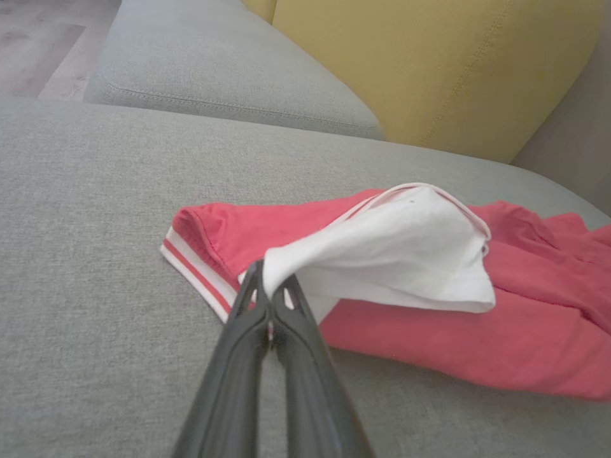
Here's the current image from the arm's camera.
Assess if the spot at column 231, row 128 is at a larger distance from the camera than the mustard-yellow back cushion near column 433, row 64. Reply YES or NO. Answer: NO.
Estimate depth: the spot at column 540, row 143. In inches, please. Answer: That's 29.8 in.
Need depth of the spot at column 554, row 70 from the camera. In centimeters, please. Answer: I'd estimate 63.2 cm.
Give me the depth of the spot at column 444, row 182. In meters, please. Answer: Roughly 0.373 m.
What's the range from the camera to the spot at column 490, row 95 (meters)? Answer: 0.625 m or so.
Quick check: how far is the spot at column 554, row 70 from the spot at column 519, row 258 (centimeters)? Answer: roughly 63.2 cm
